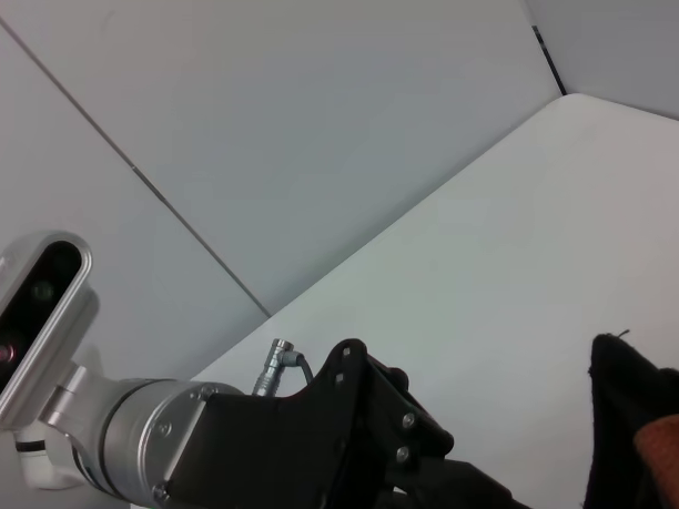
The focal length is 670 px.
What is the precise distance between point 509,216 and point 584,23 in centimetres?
20.5

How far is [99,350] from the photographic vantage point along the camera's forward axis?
70.9cm

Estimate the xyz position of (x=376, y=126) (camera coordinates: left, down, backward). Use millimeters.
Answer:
(-39, -134, -706)

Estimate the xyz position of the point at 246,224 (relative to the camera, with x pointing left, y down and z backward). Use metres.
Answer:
(0.097, -0.031, -0.702)

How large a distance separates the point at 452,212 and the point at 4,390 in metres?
0.49

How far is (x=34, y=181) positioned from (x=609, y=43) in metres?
0.55

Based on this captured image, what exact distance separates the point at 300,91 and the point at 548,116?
10.33 inches

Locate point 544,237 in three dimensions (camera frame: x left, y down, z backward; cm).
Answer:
(-17.3, -1.4, -56.9)

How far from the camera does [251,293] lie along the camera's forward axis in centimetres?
73.7

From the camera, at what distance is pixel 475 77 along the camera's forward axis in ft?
2.37

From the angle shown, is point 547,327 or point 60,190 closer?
point 547,327

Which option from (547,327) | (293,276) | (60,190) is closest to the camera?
(547,327)

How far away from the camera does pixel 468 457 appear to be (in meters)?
0.45

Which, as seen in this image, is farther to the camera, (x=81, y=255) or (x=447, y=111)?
(x=447, y=111)

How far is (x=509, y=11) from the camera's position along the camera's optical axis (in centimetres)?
70.5

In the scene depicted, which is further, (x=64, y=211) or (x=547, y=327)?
(x=64, y=211)

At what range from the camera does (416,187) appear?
75.1cm

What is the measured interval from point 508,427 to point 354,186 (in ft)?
1.14

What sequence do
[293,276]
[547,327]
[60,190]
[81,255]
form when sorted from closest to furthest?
[81,255] → [547,327] → [60,190] → [293,276]

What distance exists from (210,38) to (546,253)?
1.161 ft

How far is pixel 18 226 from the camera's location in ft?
2.07

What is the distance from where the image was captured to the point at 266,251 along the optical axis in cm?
72.1

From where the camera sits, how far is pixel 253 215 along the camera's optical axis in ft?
2.30
